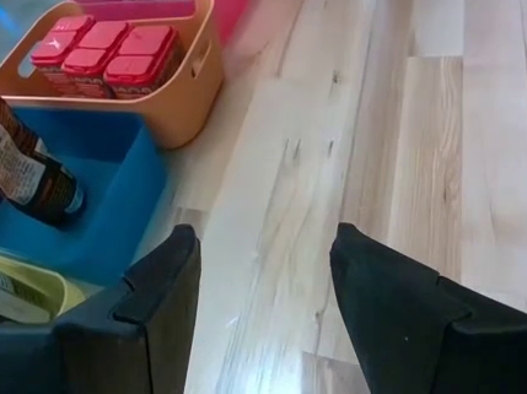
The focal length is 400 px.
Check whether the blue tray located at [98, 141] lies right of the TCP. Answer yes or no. no
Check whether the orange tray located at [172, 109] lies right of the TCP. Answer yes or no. no
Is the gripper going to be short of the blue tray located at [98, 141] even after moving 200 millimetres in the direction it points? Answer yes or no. yes
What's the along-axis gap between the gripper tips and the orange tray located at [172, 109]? That'd be 23.0 centimetres.
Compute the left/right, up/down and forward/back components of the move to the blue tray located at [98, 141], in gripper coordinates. Shift 12.6 centimetres to the left, 3.7 centimetres down and 25.0 centimetres forward.
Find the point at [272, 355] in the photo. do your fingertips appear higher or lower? In the photo, the fingertips appear higher than the point at [272, 355].
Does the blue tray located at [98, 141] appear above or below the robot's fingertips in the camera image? In the camera image, the blue tray located at [98, 141] is above the robot's fingertips.
